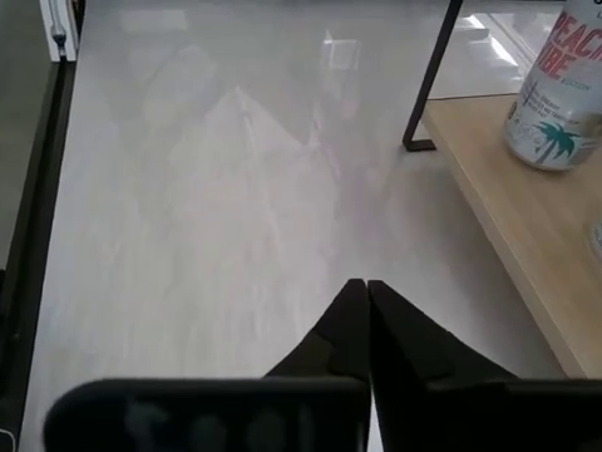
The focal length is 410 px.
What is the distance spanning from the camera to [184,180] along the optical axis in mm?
291

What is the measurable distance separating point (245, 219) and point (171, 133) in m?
0.10

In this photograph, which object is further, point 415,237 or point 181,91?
point 181,91

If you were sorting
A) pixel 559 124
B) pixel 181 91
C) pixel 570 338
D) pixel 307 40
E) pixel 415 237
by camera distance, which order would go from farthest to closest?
pixel 307 40 > pixel 181 91 > pixel 415 237 > pixel 559 124 > pixel 570 338

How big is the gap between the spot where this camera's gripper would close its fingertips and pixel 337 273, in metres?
0.15

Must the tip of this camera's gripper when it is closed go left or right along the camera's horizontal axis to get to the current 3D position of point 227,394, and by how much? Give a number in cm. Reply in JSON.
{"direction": "left", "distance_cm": 2.3}

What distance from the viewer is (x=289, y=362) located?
64 millimetres

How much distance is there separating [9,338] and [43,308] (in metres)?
0.02

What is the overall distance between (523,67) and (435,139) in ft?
0.82

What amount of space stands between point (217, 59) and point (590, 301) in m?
0.35

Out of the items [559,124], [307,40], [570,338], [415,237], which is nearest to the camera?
[570,338]

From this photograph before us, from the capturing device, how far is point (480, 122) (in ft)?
0.92

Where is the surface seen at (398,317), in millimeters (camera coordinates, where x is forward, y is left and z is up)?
(79, -19, -18)

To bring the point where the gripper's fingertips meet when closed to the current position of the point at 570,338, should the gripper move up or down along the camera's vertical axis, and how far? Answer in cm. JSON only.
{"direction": "down", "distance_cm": 3.6}

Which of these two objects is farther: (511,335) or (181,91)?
(181,91)

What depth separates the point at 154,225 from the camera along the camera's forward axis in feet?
0.88

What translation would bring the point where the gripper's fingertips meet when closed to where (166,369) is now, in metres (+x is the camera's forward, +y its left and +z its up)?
(0.105, 0.087, -0.055)

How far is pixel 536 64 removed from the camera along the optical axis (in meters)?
0.23

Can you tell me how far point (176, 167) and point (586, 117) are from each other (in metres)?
0.26

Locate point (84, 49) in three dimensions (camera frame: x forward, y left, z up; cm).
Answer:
(37.2, 19.3, 15.8)

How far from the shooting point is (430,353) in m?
0.07

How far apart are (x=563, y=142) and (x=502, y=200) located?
0.159ft

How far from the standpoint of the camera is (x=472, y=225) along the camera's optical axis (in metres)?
0.29

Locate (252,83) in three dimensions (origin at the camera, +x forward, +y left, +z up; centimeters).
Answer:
(36.5, 4.3, 12.7)

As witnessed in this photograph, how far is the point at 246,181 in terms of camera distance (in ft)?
0.97

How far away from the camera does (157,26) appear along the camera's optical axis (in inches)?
15.89
